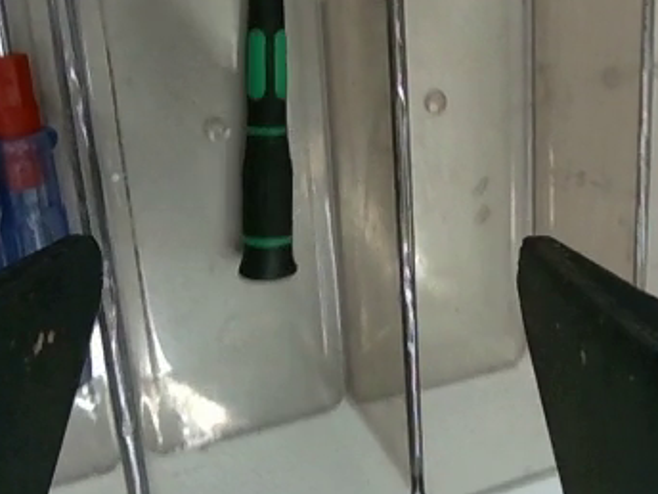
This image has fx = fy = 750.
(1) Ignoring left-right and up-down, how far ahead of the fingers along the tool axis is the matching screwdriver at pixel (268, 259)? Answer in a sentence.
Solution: Measured along the approach axis, the fingertips are short of the matching screwdriver at pixel (268, 259) by 0.051 m.
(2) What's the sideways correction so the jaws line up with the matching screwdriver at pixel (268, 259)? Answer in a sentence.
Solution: The side-to-side move that centers the gripper on the matching screwdriver at pixel (268, 259) is 0.016 m to the left.
